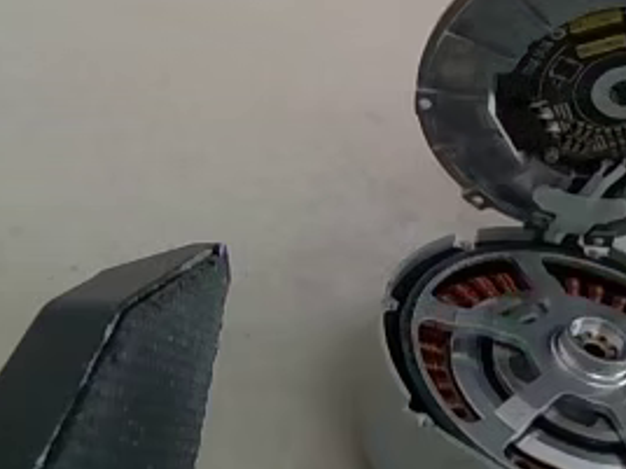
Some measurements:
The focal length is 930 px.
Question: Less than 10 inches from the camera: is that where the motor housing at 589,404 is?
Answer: Yes

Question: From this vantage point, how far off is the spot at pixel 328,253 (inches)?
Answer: 10.1 inches

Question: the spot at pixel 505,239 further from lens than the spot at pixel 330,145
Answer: No

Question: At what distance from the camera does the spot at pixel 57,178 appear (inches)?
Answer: 10.6 inches

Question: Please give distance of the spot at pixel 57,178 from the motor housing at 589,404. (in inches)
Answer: 6.3 inches

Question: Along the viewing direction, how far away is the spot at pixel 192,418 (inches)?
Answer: 3.7 inches

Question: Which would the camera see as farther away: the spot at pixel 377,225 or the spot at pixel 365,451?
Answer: The spot at pixel 377,225

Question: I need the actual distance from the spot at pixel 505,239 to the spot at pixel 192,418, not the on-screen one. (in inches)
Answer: 5.3 inches

